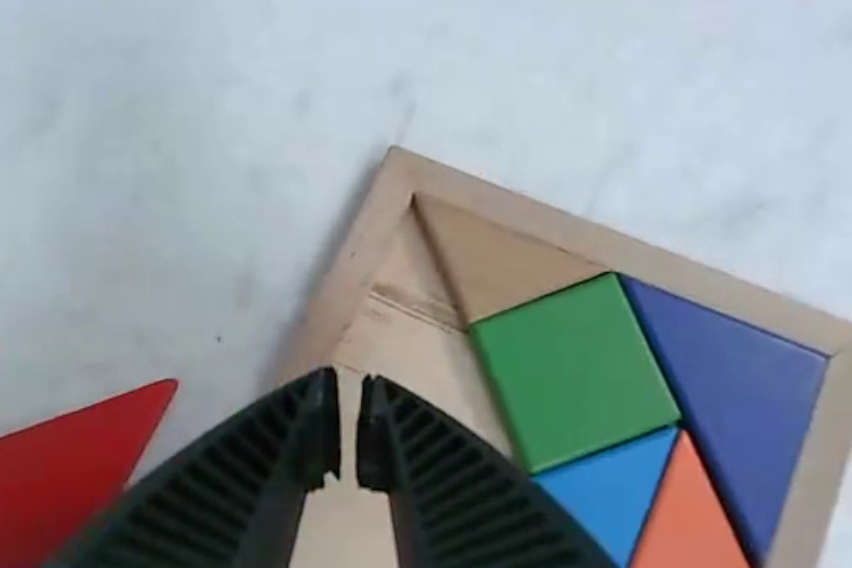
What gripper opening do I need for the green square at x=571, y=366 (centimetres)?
3.4 centimetres

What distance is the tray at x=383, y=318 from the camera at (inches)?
6.7 inches

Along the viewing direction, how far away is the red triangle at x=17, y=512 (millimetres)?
162 millimetres

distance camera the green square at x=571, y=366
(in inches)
6.3 inches

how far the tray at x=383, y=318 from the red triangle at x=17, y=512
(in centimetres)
9.0 centimetres

